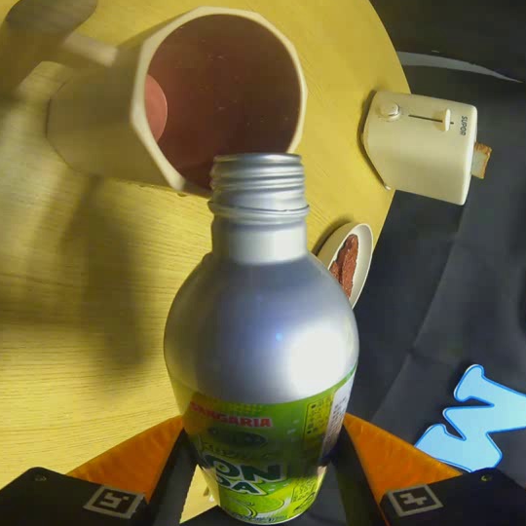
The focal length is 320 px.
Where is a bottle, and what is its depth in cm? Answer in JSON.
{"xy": [262, 338], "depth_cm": 8.1}
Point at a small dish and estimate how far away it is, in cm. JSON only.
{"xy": [326, 247], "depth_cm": 43.6}
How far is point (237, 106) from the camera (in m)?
0.14
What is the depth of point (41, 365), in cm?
18.5
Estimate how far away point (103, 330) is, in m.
0.22
